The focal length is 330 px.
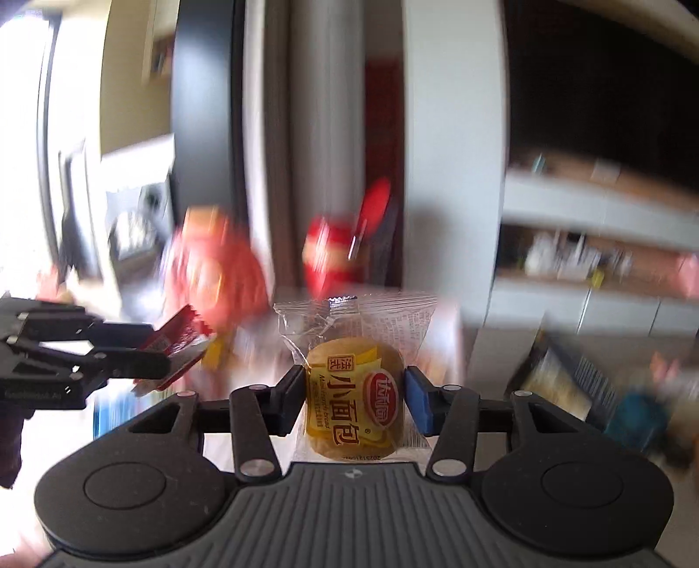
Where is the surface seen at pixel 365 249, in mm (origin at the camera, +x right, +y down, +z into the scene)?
(39, -174, 1198)

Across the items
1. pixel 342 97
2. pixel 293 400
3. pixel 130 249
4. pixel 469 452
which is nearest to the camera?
pixel 469 452

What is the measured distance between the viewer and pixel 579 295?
4.717 feet

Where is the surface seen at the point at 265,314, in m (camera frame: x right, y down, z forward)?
(-0.157, 0.031, 0.558)

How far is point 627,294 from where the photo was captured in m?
1.346

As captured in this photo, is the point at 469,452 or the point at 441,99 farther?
the point at 441,99

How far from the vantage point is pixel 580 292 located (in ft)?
4.687

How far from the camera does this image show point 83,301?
174.0cm

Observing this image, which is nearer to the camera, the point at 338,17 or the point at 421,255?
the point at 338,17

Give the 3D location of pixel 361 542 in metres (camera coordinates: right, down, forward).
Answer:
(0.001, 0.036, 0.037)

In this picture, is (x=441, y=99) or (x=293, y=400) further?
(x=441, y=99)

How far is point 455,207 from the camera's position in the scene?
56.26 inches

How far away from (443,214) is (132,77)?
2041 mm

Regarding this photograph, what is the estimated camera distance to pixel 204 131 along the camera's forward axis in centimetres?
108.9

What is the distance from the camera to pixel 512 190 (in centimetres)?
133.2

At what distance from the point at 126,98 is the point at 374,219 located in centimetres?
170.6

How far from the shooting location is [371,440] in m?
0.118

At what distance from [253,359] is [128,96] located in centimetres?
200.9

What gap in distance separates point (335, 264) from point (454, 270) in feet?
2.231

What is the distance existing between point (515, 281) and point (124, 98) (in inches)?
97.10

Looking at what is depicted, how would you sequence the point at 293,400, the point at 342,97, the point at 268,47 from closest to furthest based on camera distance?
1. the point at 293,400
2. the point at 268,47
3. the point at 342,97

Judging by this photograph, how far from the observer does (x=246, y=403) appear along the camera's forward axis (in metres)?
0.086

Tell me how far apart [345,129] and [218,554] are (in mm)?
1458
